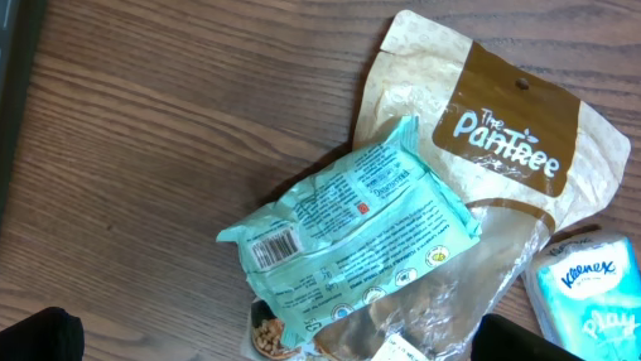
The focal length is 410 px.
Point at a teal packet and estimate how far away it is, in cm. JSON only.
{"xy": [370, 222], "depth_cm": 21.4}
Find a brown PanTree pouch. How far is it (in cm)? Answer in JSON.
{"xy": [528, 153], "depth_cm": 20.5}
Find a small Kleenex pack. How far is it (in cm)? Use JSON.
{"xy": [583, 275], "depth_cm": 22.1}
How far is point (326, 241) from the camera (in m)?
0.223
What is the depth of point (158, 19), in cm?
25.5
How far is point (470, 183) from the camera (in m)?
0.216
